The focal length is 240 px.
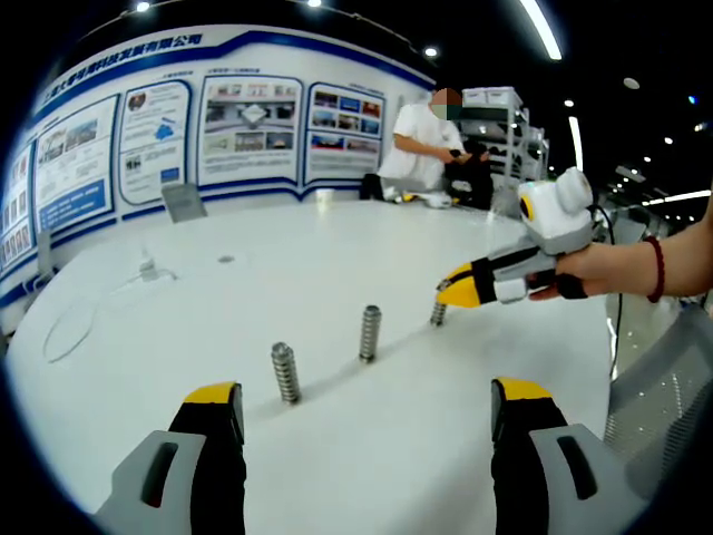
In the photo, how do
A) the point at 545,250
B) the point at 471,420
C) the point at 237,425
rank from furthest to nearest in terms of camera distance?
1. the point at 545,250
2. the point at 471,420
3. the point at 237,425

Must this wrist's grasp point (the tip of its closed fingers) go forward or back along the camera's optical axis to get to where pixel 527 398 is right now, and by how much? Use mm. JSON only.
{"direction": "back", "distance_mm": 43}

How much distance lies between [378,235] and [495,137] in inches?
129.34

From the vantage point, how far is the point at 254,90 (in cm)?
145.4

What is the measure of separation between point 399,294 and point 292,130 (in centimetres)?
216.2

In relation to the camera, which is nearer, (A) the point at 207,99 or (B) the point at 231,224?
(B) the point at 231,224

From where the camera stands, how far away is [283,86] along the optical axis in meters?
1.58

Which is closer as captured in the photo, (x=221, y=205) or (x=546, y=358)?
(x=546, y=358)

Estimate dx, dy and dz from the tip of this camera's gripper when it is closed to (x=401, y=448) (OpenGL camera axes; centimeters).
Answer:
(2.4, -6.5, -1.6)

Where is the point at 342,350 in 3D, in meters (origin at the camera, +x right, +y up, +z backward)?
(-0.020, -0.077, -0.226)

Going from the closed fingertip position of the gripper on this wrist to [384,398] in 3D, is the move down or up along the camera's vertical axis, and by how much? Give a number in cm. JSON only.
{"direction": "down", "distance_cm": 4.5}

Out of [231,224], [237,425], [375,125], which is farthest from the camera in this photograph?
[375,125]

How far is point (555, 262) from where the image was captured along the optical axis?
163 millimetres

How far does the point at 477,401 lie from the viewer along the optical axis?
0.545 feet

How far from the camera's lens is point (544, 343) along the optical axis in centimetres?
22.9

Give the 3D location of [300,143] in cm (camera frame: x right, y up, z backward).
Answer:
(-59.7, 124.3, -196.2)

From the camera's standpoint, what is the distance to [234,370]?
0.599 feet

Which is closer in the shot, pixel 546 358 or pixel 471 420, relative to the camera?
pixel 471 420

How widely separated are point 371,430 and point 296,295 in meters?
0.21

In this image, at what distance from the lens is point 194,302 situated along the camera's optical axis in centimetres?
27.1

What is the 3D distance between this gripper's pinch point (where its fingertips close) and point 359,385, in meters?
0.08

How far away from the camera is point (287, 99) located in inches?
65.89

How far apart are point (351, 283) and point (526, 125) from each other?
9.319ft

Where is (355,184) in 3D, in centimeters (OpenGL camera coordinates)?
(-7.6, 100.7, -255.3)

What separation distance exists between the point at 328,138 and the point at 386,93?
101.4 cm

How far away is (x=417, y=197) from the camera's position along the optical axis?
1229 mm

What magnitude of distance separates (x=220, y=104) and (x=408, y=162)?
1658 mm
